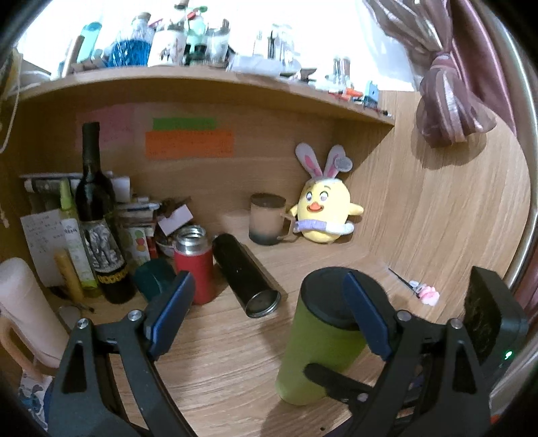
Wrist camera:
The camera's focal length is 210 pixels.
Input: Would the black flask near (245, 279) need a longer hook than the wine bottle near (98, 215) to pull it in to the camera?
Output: yes
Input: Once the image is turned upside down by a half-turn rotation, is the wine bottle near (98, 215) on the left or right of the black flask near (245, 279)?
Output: right
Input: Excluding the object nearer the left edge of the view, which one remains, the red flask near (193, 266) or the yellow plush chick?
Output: the yellow plush chick
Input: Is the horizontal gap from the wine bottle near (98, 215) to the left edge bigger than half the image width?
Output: no
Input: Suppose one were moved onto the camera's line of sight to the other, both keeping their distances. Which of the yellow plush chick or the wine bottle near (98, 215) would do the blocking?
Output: the wine bottle
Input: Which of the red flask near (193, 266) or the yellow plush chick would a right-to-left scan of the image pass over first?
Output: the yellow plush chick
